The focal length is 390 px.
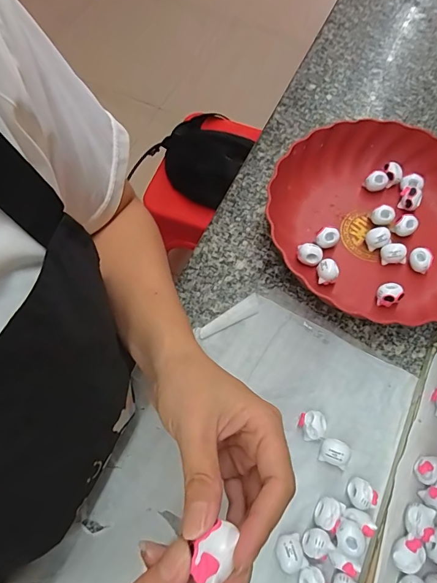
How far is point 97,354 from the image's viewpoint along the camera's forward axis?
0.244 m

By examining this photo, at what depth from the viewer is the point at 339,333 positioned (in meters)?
0.380

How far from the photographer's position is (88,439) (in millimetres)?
261

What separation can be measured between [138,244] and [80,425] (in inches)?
5.69

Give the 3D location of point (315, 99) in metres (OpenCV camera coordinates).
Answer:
(0.134, -0.260, 0.533)

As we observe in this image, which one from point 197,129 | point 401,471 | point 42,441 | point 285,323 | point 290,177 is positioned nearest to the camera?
point 42,441

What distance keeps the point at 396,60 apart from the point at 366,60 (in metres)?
0.044

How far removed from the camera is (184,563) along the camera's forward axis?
158 millimetres

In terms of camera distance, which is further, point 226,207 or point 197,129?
point 197,129

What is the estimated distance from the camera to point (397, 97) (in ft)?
1.742

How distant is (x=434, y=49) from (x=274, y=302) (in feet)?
1.616

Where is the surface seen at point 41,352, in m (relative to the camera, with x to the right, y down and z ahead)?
(-0.092, 0.033, 0.209)

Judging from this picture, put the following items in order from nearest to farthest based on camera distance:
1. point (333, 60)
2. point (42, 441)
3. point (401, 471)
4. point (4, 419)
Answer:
point (4, 419) → point (42, 441) → point (401, 471) → point (333, 60)

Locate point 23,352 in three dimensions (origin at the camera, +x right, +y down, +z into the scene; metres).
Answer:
(-0.097, 0.032, 0.202)

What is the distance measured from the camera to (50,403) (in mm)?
222

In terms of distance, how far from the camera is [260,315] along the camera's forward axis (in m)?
0.390

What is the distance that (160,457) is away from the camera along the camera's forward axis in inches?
13.12

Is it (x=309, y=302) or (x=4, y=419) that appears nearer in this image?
(x=4, y=419)

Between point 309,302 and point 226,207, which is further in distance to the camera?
point 226,207

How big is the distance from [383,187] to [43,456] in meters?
0.431

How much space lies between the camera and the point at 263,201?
0.457 m

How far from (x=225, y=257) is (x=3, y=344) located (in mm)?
264

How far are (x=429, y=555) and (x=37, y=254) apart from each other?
344 millimetres
